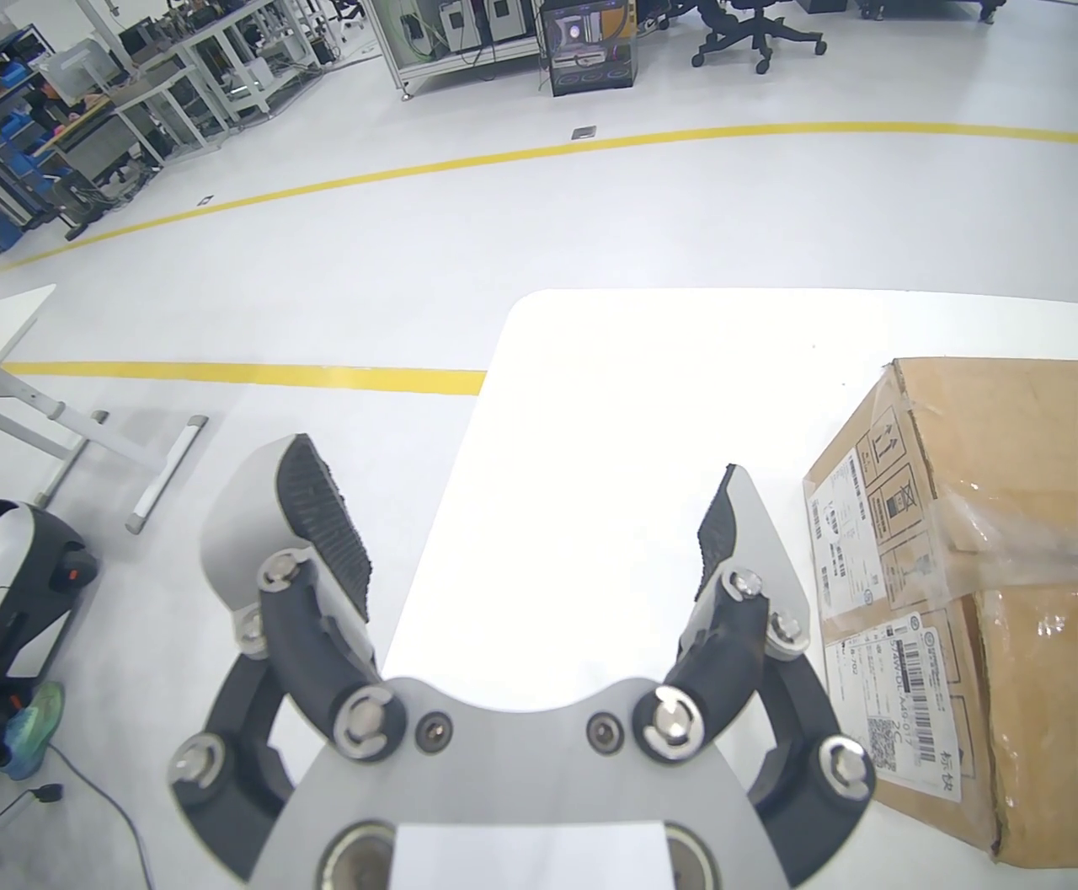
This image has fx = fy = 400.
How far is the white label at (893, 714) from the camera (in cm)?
20.1
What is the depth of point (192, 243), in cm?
237.8
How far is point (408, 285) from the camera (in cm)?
165.4
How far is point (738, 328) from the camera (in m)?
0.46
